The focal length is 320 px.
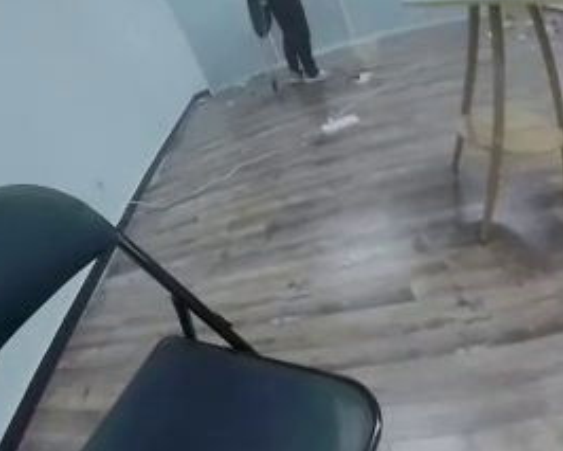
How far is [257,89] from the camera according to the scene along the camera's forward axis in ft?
12.56

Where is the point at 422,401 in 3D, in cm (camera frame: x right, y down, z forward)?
(35.5, 37.8, 71.1)

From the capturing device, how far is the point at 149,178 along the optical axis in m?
2.44

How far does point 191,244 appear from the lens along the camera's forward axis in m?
1.50

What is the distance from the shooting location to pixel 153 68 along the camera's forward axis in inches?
127.01

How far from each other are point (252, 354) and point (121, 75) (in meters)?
2.77

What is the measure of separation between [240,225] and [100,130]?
48.69 inches

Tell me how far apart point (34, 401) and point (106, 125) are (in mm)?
1839

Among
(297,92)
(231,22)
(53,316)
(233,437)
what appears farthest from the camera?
(231,22)

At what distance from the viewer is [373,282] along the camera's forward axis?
105.1 cm

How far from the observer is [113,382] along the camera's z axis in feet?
2.94

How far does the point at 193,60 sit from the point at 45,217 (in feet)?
15.58

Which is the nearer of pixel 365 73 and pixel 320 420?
pixel 320 420

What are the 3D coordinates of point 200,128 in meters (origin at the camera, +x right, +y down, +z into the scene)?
(-0.769, -1.011, 3.250)

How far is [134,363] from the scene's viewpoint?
95.6 cm

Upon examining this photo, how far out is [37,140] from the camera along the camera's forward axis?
50.65 inches

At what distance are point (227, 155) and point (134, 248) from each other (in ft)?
6.50

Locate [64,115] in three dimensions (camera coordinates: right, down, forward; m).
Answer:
(-1.165, -0.708, 1.559)

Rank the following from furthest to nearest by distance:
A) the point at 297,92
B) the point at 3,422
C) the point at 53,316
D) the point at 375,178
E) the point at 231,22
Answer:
the point at 231,22, the point at 297,92, the point at 375,178, the point at 53,316, the point at 3,422

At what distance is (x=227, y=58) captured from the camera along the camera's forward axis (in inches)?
176.15

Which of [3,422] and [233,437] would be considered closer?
[233,437]

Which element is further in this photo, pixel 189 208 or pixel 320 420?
pixel 189 208

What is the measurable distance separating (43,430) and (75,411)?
156 mm
